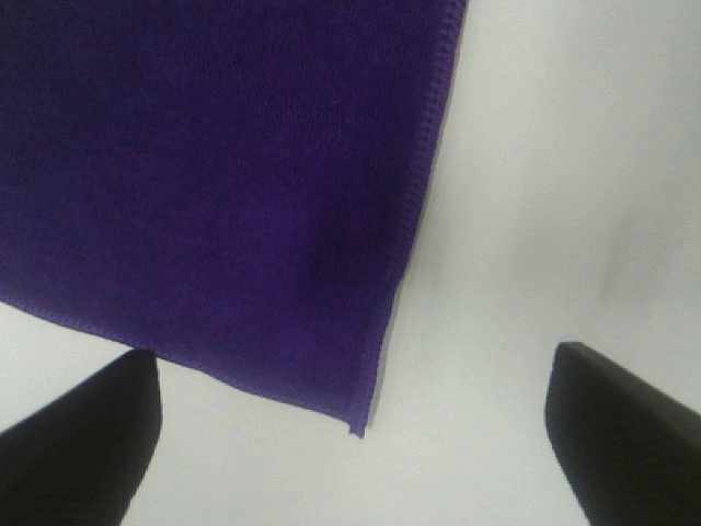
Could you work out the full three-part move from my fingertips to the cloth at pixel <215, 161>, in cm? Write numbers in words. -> four centimetres left / three centimetres up / seven centimetres forward
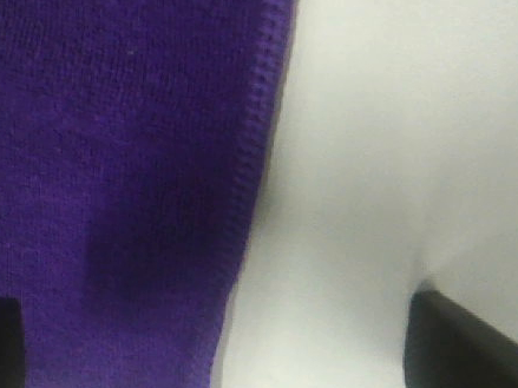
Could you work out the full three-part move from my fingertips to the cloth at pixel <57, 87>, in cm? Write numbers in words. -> three centimetres left / five centimetres up / two centimetres forward
